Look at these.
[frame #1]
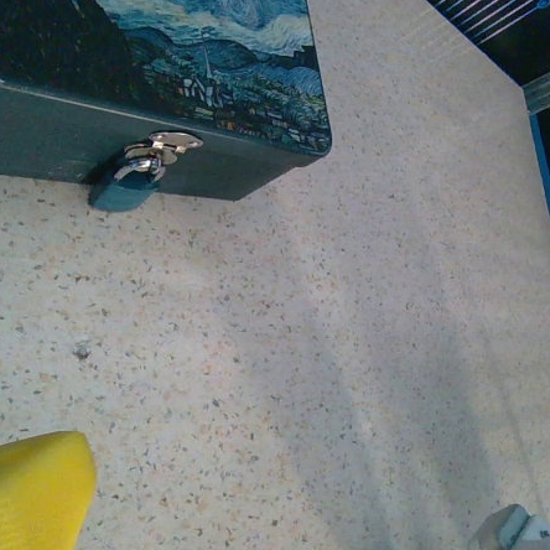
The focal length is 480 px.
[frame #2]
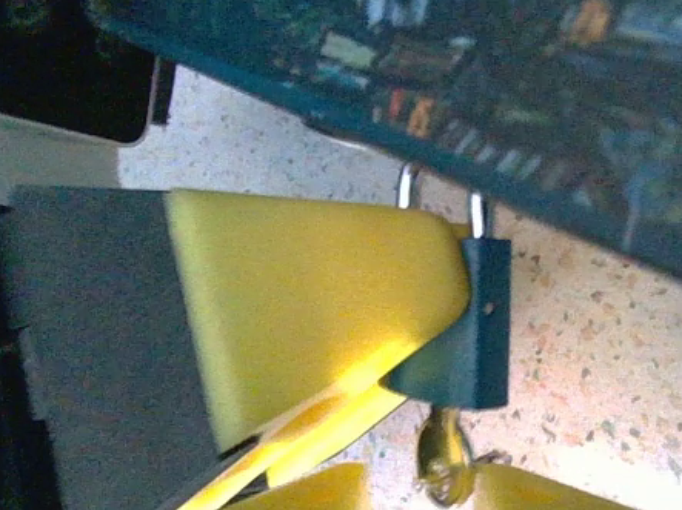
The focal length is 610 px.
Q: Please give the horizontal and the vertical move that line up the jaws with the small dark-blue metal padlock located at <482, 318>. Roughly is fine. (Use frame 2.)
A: That's 8 mm to the right and 29 mm up.
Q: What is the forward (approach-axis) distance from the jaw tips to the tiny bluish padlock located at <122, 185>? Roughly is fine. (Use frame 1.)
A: 143 mm or so.
